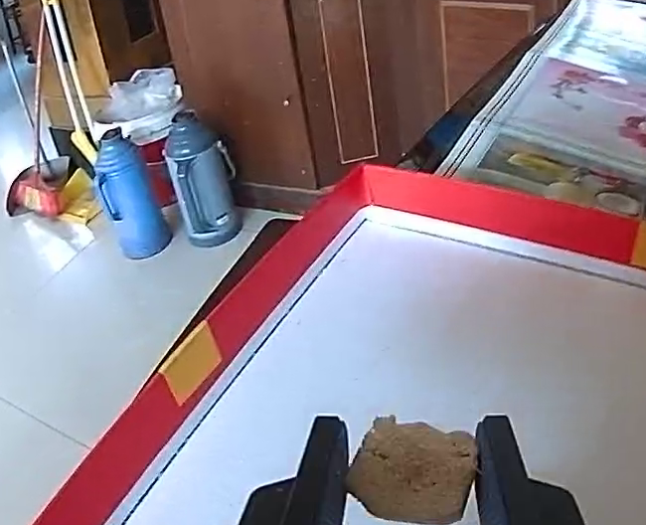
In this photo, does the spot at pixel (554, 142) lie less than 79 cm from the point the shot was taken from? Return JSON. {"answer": true}
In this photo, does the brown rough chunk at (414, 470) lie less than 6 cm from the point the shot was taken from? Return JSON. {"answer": false}
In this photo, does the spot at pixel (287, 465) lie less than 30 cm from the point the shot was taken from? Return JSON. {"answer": true}
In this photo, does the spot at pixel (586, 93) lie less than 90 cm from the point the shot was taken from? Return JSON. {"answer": true}
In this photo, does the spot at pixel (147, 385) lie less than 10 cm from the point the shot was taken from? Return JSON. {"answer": false}
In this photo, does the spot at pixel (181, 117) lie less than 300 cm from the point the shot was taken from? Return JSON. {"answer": true}
